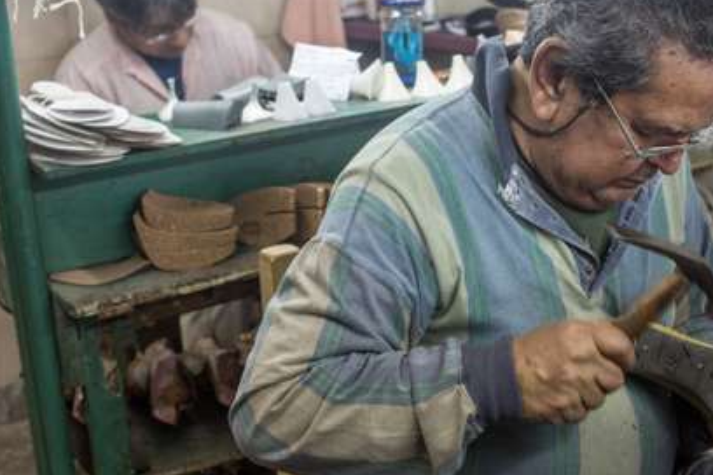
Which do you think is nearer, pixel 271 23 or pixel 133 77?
pixel 133 77

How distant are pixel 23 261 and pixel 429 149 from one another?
1078mm

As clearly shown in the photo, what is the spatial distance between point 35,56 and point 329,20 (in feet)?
3.39

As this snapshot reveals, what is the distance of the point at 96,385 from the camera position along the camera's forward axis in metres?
2.16

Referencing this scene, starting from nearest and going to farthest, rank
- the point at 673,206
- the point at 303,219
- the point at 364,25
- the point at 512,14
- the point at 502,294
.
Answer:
the point at 502,294
the point at 673,206
the point at 303,219
the point at 512,14
the point at 364,25

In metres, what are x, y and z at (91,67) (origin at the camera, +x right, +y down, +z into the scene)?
(-0.77, -0.50, 3.10)

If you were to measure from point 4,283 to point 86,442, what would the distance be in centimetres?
43

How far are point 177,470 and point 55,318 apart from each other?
0.41m

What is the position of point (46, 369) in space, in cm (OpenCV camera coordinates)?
(-66, 28, 228)

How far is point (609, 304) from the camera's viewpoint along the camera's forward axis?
1531 millimetres

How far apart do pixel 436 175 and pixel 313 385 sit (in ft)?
1.09

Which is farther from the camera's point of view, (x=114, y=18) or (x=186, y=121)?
(x=114, y=18)

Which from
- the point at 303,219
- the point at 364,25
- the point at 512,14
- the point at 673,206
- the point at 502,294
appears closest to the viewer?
the point at 502,294

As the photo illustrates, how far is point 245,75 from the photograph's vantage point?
335 cm

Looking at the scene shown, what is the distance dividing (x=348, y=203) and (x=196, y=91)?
197 cm

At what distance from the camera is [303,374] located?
130 centimetres

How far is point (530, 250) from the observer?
145cm

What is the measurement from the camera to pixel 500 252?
143 cm

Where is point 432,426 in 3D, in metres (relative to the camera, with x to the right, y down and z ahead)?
(0.09, 0.23, 1.27)

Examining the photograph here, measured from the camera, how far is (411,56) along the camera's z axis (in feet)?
9.70

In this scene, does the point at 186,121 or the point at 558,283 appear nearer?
the point at 558,283

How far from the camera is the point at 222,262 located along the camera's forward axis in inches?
90.2

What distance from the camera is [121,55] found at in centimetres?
313
